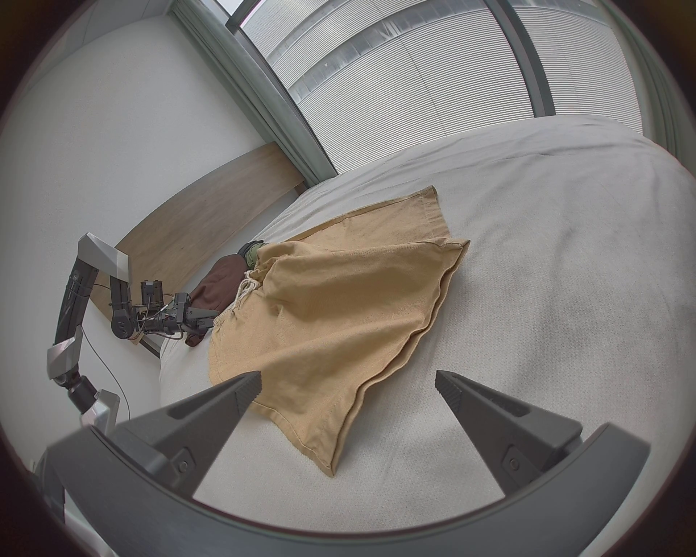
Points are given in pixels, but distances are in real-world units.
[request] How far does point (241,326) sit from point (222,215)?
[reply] about 910mm
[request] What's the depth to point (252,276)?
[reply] about 403mm
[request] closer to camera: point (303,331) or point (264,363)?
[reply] point (264,363)
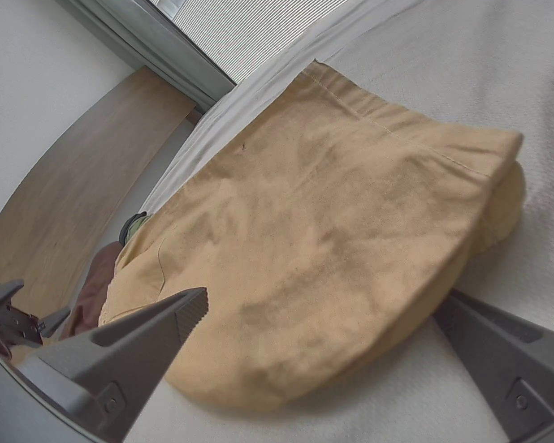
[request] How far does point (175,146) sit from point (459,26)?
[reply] about 1251mm
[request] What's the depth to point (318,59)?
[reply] about 323mm
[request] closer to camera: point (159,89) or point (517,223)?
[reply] point (517,223)
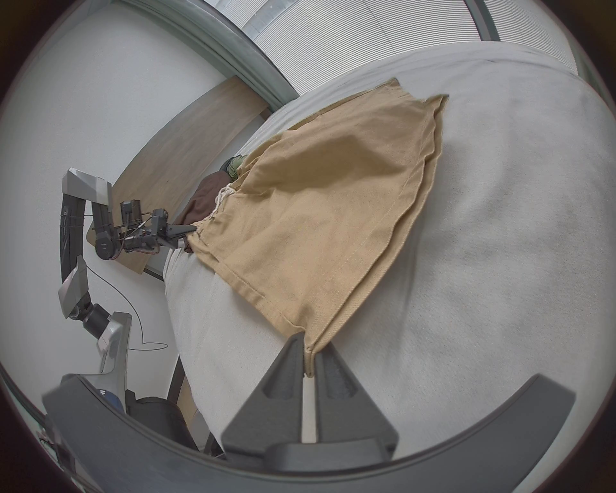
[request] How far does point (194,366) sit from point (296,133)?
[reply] about 363mm
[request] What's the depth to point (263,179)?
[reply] about 225mm
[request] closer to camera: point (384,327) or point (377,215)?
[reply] point (384,327)
